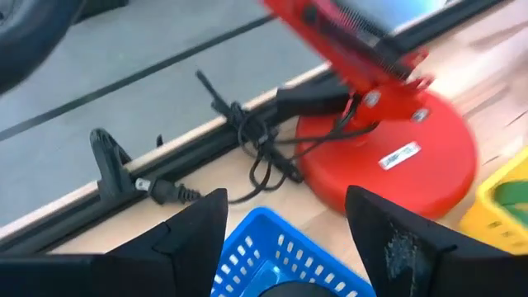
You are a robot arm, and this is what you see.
Q: How much space is there between your fingertips and the yellow tray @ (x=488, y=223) in centimetres?
A: 14.1 cm.
